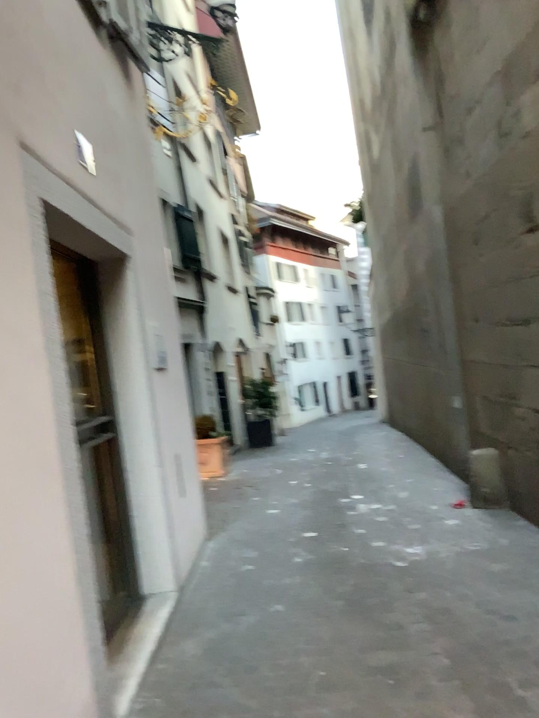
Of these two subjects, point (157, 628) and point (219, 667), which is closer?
point (219, 667)

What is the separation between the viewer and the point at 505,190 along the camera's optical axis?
416 cm

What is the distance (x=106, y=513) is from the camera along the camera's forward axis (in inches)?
142

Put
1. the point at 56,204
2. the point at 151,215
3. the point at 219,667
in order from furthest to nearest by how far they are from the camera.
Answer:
the point at 151,215
the point at 219,667
the point at 56,204

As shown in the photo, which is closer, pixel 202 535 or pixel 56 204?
pixel 56 204

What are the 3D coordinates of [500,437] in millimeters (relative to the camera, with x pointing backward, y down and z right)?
(-4641, 607, 1780)

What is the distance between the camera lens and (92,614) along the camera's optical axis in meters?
2.24

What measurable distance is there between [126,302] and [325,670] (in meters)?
2.26

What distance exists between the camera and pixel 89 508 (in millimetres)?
3388

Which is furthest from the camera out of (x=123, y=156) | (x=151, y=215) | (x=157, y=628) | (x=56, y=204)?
(x=151, y=215)

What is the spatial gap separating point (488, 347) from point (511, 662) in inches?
103

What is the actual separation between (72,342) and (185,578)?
5.60 feet

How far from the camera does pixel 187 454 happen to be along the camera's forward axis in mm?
4493

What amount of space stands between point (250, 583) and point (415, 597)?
1.06 metres

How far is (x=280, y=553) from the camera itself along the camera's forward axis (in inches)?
171

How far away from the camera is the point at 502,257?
4.27 m

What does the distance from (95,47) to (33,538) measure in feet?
9.28

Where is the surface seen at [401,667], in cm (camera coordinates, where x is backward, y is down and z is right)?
(-258, 132, 56)

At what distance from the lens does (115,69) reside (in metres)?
3.87

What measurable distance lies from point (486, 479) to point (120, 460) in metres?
2.98

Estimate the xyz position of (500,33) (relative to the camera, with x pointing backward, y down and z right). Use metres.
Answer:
(-3.98, -2.18, 1.54)

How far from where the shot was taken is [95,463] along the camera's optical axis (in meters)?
3.61
